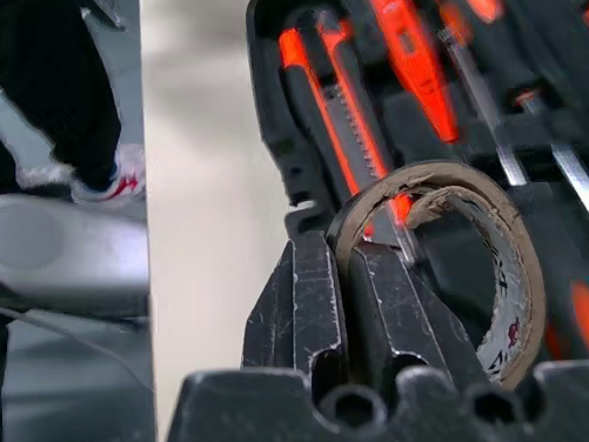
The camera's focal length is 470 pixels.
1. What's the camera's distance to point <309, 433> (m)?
Around 0.052 m.
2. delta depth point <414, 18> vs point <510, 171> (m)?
Around 0.034 m.
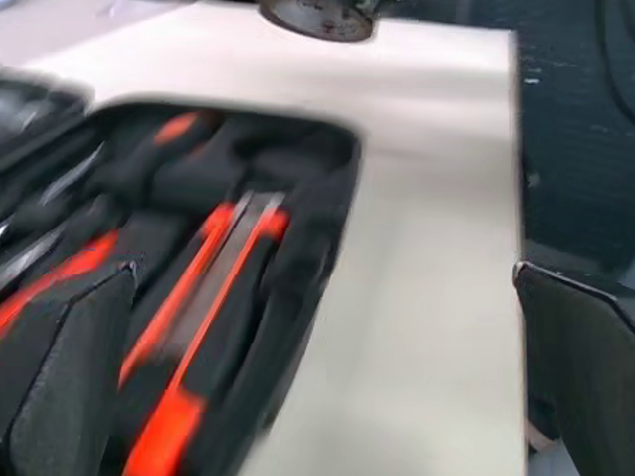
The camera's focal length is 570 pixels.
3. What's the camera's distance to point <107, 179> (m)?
Around 0.218 m.
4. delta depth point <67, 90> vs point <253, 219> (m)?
Around 0.096 m.
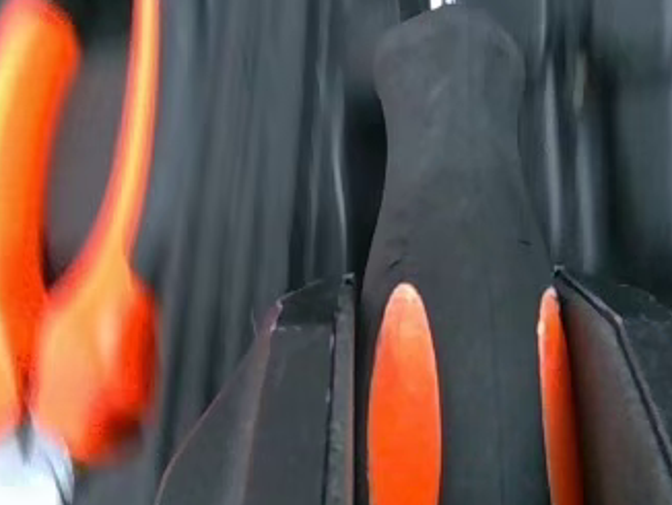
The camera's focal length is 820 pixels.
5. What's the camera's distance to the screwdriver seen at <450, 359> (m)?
Around 0.076 m.
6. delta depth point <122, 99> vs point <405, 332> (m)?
Around 0.073 m.
